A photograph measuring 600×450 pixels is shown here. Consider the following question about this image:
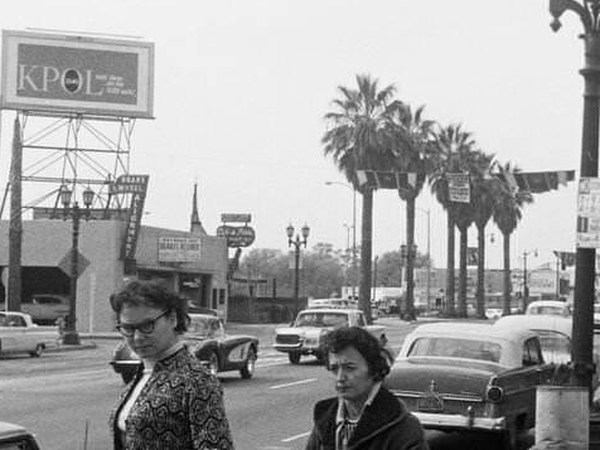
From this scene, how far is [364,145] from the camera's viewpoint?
7630 centimetres

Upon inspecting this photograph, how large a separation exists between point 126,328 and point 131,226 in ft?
200

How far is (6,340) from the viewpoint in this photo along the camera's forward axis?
4661 cm

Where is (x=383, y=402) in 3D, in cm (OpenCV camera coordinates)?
(28, 60, 573)

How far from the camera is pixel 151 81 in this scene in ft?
233

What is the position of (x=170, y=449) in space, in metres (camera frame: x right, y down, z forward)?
(-0.47, 0.82, 6.27)

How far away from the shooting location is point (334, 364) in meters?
5.80

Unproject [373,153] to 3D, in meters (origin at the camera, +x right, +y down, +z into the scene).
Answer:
(3.33, -3.24, 76.34)

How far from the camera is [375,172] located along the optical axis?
73.7 meters

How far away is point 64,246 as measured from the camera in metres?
72.4

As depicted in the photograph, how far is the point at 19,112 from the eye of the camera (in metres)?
67.6

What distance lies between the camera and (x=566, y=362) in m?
24.8

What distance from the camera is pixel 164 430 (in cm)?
626
